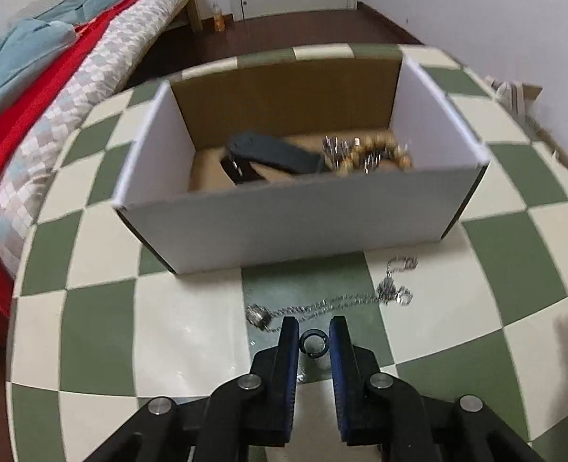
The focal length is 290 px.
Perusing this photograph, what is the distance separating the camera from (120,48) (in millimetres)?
540

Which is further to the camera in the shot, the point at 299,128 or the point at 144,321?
the point at 299,128

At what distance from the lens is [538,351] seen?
121 mm

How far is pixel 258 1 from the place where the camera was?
1.663 meters

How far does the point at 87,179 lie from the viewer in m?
0.250

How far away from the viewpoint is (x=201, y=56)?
1.428 m

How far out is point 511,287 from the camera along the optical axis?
0.148 m

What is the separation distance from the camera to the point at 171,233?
0.141 m

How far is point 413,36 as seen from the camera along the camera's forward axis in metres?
1.236

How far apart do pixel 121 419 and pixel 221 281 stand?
112 mm

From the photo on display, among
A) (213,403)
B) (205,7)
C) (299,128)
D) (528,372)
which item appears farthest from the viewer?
(205,7)

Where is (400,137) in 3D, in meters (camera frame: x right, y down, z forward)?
(0.092, -0.076, 0.214)

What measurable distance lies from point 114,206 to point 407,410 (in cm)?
13.9

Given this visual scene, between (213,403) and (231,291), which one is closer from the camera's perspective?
(213,403)

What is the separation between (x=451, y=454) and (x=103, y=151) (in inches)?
14.24

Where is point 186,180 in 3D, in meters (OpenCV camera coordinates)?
(-0.075, -0.039, 0.215)

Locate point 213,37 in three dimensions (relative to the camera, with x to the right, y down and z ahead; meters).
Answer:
(-0.495, -1.289, 1.606)

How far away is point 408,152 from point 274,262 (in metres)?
0.130

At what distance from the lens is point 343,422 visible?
63mm

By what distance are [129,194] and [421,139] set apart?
0.182 metres

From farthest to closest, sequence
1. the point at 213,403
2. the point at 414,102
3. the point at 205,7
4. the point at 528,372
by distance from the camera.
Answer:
the point at 205,7 > the point at 414,102 > the point at 528,372 > the point at 213,403

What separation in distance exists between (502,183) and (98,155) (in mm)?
398

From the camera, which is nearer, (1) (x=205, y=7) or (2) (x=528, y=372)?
(2) (x=528, y=372)
